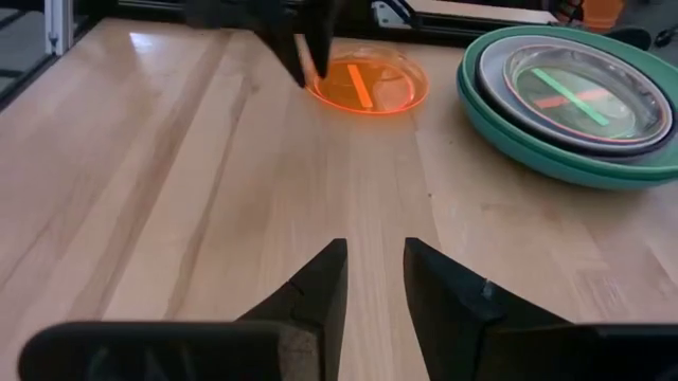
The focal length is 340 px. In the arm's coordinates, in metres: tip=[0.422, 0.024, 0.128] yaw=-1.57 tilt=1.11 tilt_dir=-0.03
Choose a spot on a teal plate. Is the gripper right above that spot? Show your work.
Teal plate: pixel (658, 167)
Spot straight below the gripper: (342, 371)
Gap right in the picture ≈ 0.260 m
Gap up in the picture ≈ 0.148 m
Picture right, in the arm's axes = (cos(yaw), sin(yaw)) = (cos(-1.57), sin(-1.57)) = (0.001, -1.000)
Picture up, in the arm's axes = (-sin(yaw), cos(yaw)) = (1.000, 0.001)
Move = gap right × picture right + gap up × picture up = 0.260 × (0.001, -1.000) + 0.148 × (1.000, 0.001) = (0.148, -0.260) m
New position = tip + move = (0.422, 0.024) + (0.148, -0.260) = (0.570, -0.236) m
Distance to move = √(0.148² + (-0.260)²) = 0.299 m
Lined up (within 0.02 m)? 0.299 ≥ 0.02, so no
